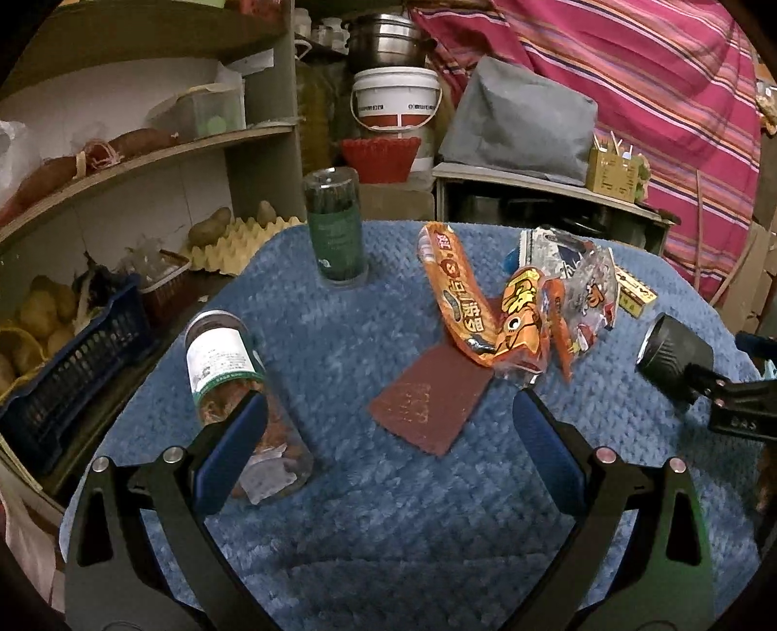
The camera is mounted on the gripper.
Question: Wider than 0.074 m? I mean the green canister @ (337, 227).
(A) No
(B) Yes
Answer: (A)

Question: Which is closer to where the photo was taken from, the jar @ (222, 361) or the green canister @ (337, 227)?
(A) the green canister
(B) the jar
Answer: (B)

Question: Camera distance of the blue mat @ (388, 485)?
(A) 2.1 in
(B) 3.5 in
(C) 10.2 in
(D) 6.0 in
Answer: (D)

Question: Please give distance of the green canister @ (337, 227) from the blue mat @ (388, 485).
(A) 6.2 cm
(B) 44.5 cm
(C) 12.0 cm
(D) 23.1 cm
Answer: (D)

